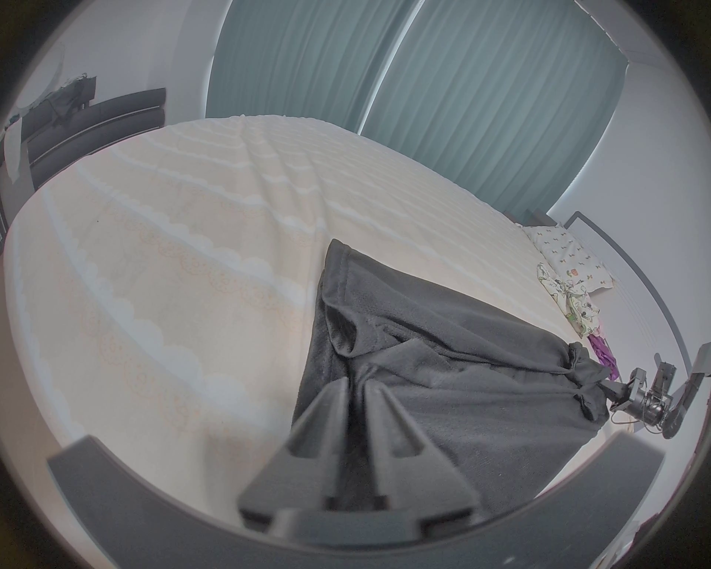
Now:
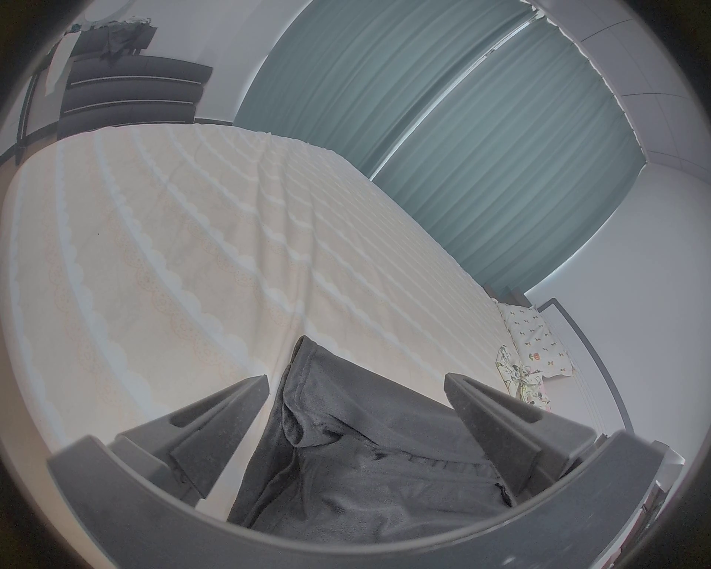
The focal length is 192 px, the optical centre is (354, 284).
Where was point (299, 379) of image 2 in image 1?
[338, 282]
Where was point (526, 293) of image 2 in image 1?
[548, 213]
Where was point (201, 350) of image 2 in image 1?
[218, 280]
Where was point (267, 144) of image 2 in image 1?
[244, 122]
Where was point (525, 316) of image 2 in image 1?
[553, 235]
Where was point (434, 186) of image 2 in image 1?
[424, 123]
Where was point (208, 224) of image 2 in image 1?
[206, 183]
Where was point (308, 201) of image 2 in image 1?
[301, 152]
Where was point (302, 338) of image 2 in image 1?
[331, 241]
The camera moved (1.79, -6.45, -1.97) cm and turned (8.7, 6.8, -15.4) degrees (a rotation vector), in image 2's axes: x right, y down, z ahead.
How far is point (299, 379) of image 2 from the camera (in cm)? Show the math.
Same point in image 1: (338, 282)
Lens distortion: too large to triangulate
Depth ≈ 14.4 cm
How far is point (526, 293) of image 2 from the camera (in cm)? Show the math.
Same point in image 1: (548, 213)
Lens distortion: too large to triangulate
Depth ≈ 150.6 cm
